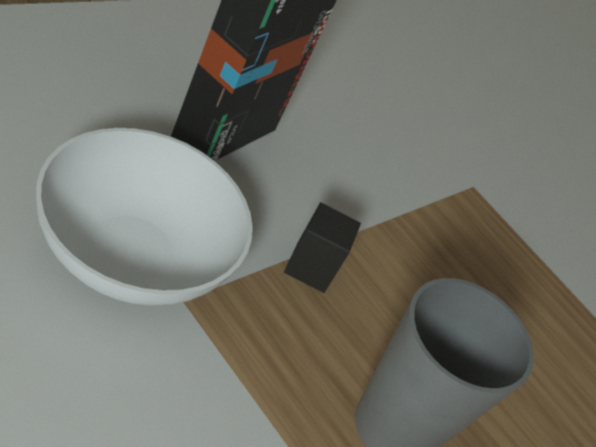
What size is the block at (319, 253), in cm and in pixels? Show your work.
Actual span ≈ 5.8 cm
Opposite edges: (304, 283), (341, 212)
Apparent span = √((341 − 304)² + (283 − 212)²) = 80 px
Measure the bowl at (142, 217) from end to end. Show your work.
Actual span ≈ 13.9 cm
Opposite edges: (36, 187), (247, 247)
Apparent span = √((247 − 36)² + (247 − 187)²) = 219 px
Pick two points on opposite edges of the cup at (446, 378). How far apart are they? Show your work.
Actual span ≈ 7.2 cm
Opposite edges: (386, 347), (496, 404)
Apparent span = √((496 − 386)² + (404 − 347)²) = 124 px
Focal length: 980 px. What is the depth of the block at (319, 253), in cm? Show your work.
Depth = focal length × actual span / apparent span = 980 × 5.8 / 80 = 71.0 cm
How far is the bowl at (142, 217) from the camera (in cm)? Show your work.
Depth = focal length × actual span / apparent span = 980 × 13.9 / 219 = 62.2 cm
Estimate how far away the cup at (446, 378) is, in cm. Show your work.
Depth = focal length × actual span / apparent span = 980 × 7.2 / 124 = 56.9 cm
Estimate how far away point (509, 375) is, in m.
0.586
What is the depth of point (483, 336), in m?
0.612
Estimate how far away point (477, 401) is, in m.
0.554
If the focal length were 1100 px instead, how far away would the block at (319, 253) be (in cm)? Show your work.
Depth = focal length × actual span / apparent span = 1100 × 5.8 / 80 = 79.8 cm
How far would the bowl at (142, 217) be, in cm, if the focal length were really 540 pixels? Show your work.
Depth = focal length × actual span / apparent span = 540 × 13.9 / 219 = 34.3 cm
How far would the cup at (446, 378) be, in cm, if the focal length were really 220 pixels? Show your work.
Depth = focal length × actual span / apparent span = 220 × 7.2 / 124 = 12.8 cm
